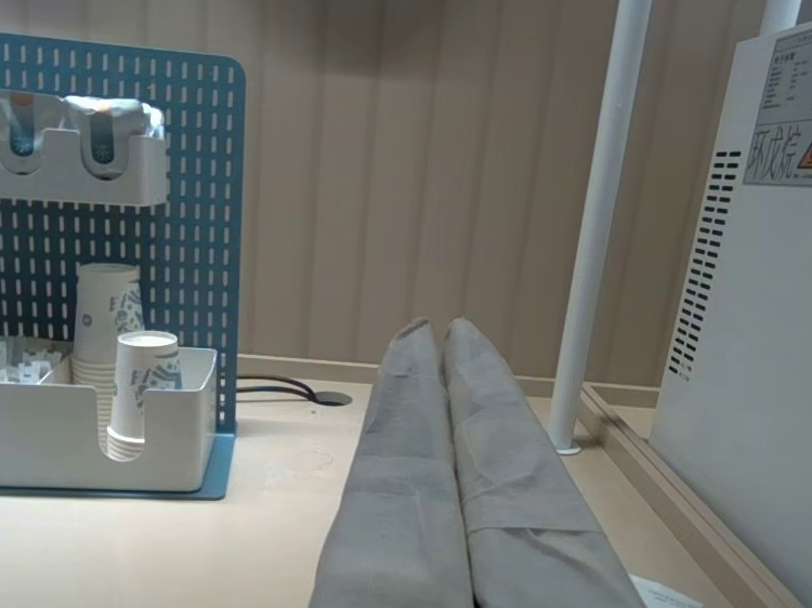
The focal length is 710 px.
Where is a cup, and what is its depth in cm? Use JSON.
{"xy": [148, 354], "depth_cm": 61.9}
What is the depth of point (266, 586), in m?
0.533
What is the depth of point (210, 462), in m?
0.720
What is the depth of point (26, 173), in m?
0.593
